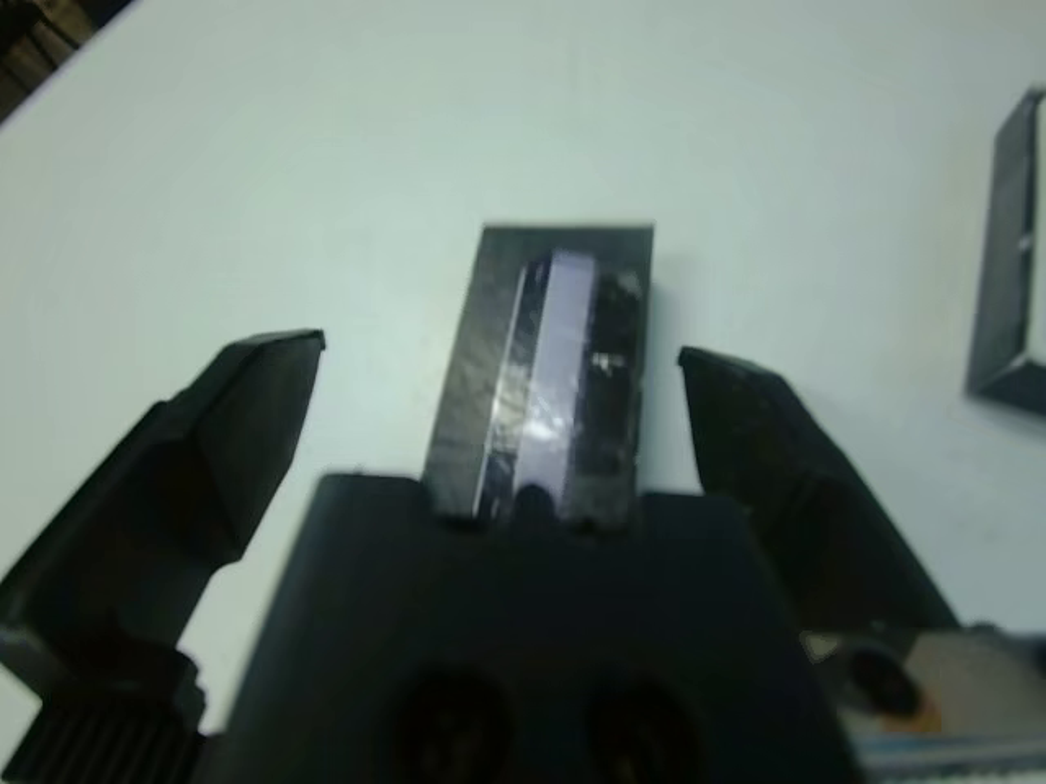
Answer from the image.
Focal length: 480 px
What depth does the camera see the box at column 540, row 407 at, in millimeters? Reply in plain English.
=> From the lens, the box at column 540, row 407 is about 127 millimeters away.
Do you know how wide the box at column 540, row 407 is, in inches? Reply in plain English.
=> The real-world width of the box at column 540, row 407 is close to 2.1 inches.
